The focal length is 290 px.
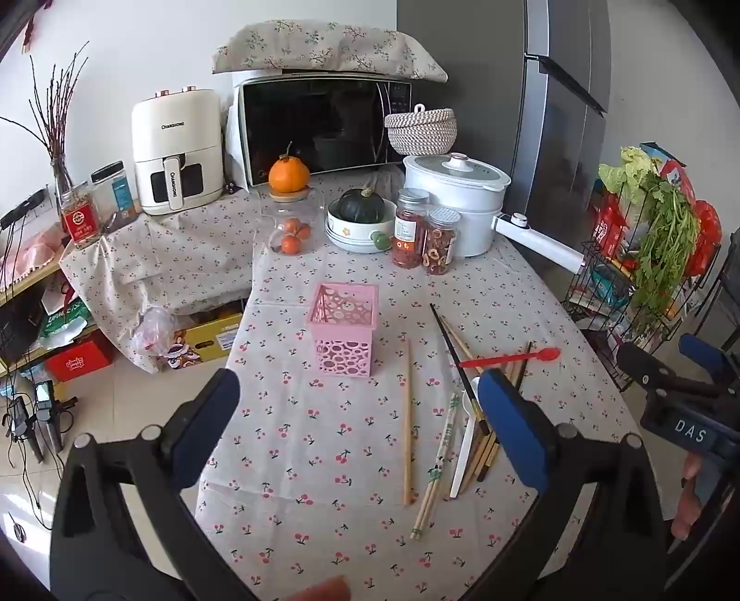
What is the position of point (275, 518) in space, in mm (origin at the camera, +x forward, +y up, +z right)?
(206, -226, -81)

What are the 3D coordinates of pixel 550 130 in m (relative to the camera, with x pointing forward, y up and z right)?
(0.537, 0.426, 0.512)

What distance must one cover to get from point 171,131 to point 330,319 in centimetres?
53.5

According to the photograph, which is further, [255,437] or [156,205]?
[156,205]

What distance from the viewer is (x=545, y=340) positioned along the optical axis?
0.397 m

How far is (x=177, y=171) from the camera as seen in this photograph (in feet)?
1.524

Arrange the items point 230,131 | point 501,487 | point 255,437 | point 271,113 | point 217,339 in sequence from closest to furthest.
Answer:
point 501,487, point 255,437, point 271,113, point 230,131, point 217,339

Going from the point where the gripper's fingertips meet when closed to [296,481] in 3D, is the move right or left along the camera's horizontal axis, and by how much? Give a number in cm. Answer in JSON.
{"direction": "left", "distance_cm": 6.3}

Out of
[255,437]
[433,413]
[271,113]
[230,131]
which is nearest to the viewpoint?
[255,437]

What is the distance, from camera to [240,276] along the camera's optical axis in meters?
0.703

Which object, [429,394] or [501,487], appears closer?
[501,487]

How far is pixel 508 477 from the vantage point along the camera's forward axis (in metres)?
0.234

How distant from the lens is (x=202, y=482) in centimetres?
22.4

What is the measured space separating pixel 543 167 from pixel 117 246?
1.098 m

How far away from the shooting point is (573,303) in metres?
0.541

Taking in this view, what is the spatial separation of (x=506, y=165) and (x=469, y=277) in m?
0.396

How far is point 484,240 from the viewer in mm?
548

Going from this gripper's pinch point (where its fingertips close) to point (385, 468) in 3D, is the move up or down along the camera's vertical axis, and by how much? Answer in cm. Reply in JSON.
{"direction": "down", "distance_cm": 15.5}

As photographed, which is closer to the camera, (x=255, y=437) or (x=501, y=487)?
(x=501, y=487)

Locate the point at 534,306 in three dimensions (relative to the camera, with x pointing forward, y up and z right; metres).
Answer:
(0.465, -0.029, 0.336)

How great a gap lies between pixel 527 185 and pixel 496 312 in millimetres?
421

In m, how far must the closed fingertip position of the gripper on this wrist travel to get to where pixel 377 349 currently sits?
0.274

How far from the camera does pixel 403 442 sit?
0.285m

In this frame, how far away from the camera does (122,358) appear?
687 millimetres

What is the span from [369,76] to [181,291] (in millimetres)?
709

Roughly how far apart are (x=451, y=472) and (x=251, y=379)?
273mm

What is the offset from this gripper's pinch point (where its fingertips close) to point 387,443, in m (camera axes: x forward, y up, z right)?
(0.155, -0.136, 0.034)
